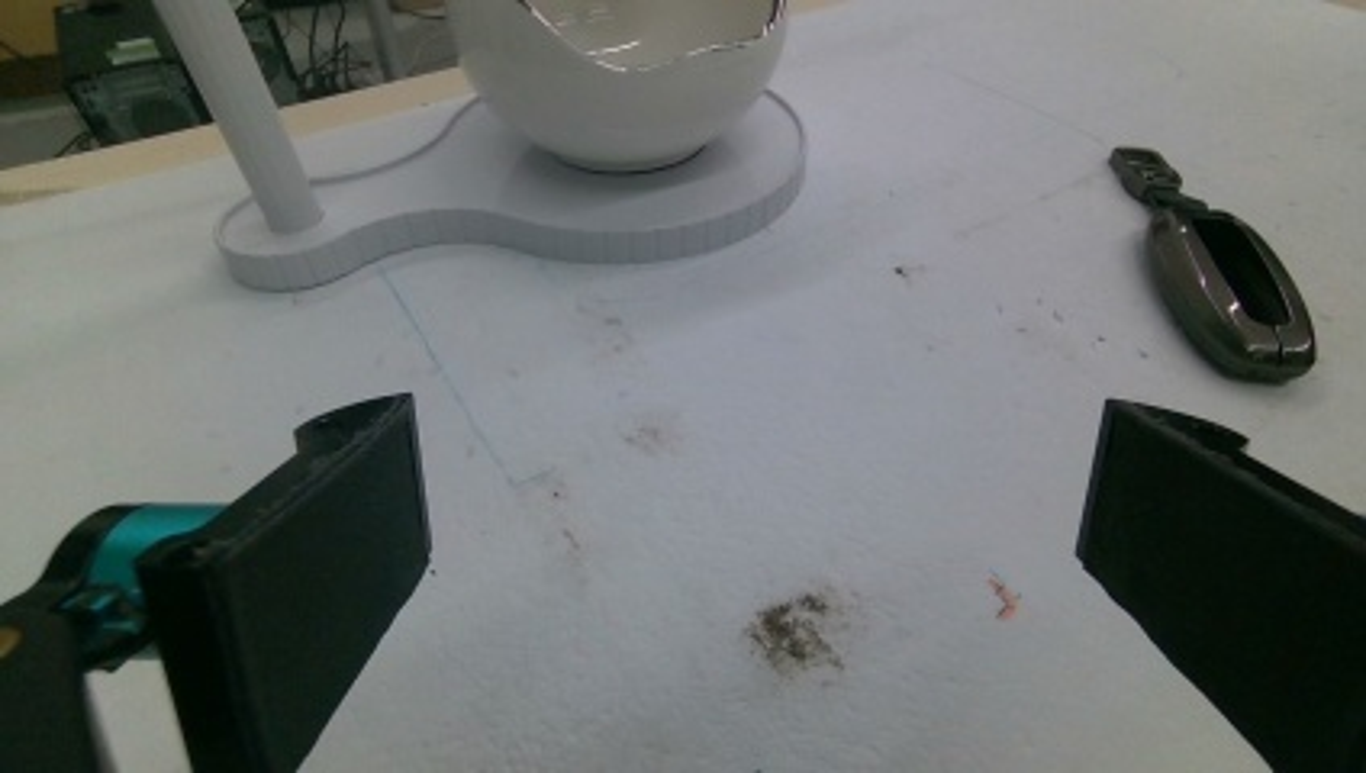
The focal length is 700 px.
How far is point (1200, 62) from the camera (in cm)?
42.8
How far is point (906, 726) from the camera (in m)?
0.15
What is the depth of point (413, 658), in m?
0.17
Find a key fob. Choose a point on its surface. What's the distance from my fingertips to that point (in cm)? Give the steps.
Where the fingertips would meet: at (742, 433), depth ~ 11.4 cm
Key fob: at (1232, 291), depth ~ 24.1 cm
Ahead = object depth - fingertip depth = 24.1 - 11.4 = 12.7 cm
Right of the fingertips ~ 18.1 cm
Down from the fingertips ~ -4.1 cm
Total distance = sqrt(ahead**2 + right**2 + down**2) = sqrt(12.7**2 + 18.1**2 + (-4.1)**2) = 22.5 cm
